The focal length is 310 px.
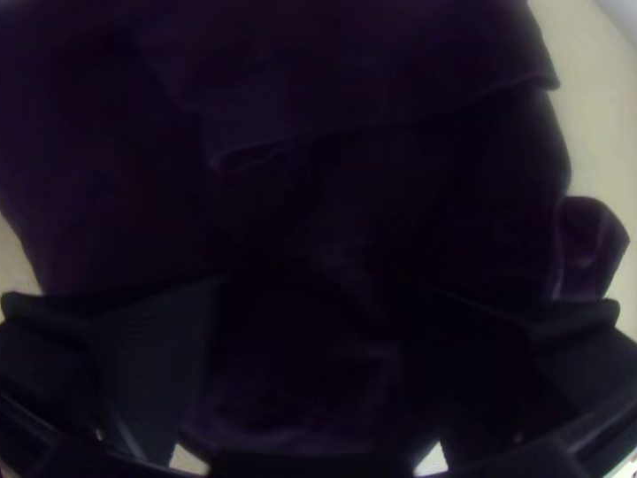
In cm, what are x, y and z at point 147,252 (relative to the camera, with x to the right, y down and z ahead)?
(-6.8, 0.7, 10.8)

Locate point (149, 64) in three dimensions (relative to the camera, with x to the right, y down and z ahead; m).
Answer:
(-0.071, -0.071, 0.098)

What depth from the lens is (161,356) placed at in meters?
0.070

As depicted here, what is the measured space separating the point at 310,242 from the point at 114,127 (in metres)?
0.096

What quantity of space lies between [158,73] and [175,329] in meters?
0.099

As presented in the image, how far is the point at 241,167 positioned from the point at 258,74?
3.7 centimetres

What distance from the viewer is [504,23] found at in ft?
0.295

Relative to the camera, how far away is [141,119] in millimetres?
102

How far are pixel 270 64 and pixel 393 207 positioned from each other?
0.072m

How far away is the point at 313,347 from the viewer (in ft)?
0.374

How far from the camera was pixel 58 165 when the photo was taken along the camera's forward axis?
97mm

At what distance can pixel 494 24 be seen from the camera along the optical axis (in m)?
0.092

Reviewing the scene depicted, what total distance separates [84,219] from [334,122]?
0.113 m

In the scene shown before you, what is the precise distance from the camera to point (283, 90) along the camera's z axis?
10.2 centimetres

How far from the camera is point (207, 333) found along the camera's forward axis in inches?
3.89

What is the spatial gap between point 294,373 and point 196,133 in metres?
0.101

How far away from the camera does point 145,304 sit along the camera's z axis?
0.204 feet

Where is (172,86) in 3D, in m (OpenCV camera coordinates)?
(-0.058, -0.059, 0.100)
